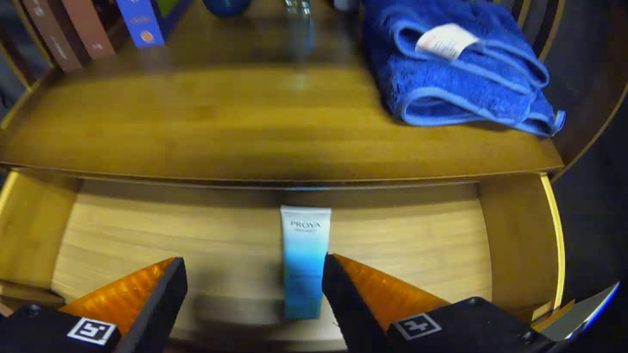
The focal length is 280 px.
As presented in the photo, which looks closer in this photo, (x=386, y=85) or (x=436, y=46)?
(x=436, y=46)

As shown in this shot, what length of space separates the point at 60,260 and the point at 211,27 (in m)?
0.351

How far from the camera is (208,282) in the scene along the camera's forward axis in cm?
21.6

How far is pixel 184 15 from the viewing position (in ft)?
0.928

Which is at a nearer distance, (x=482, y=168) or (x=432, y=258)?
(x=482, y=168)

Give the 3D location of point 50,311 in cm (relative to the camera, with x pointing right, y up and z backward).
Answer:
(-8.1, -5.7, -5.1)

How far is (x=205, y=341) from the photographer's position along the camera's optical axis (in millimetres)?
189

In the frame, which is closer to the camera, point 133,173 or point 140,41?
point 133,173

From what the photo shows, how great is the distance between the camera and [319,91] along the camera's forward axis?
0.680 ft

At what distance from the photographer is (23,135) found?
0.521 feet

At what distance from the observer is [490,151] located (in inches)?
7.22

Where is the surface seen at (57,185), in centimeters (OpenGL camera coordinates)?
(-26.0, -1.9, -20.4)

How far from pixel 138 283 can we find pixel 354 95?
7.76 inches

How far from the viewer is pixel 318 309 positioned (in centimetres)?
20.8

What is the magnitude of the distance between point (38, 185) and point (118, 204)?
3.60 inches

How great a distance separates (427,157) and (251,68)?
6.41 inches

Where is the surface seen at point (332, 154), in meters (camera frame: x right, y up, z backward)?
(0.012, 0.016, -0.177)

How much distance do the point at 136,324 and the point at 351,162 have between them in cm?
14.9

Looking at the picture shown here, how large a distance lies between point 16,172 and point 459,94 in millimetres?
368

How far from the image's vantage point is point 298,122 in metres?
0.189

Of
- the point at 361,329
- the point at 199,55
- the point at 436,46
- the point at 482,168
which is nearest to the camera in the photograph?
the point at 361,329

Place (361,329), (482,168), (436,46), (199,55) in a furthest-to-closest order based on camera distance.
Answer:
(199,55) > (482,168) > (436,46) > (361,329)

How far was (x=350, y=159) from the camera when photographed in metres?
0.175
